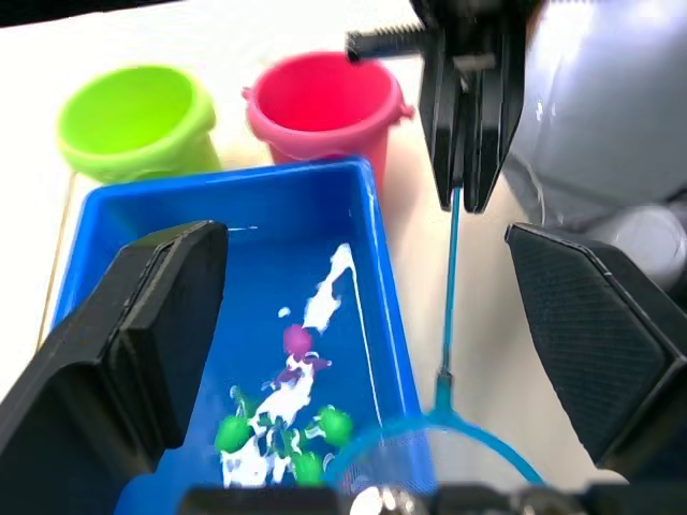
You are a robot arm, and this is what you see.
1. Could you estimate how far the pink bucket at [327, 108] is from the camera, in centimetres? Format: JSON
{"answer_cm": 34}
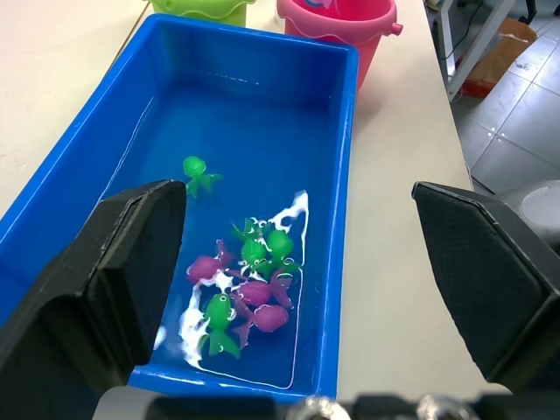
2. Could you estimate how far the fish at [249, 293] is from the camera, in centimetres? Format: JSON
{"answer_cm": 23}
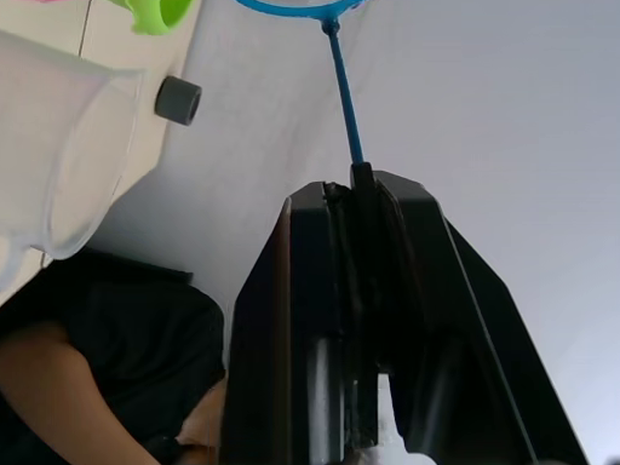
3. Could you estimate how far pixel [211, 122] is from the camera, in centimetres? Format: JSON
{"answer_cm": 82}
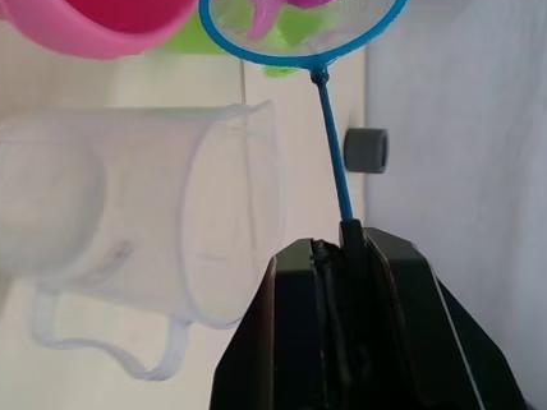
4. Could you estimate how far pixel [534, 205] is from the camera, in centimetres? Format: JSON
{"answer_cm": 73}
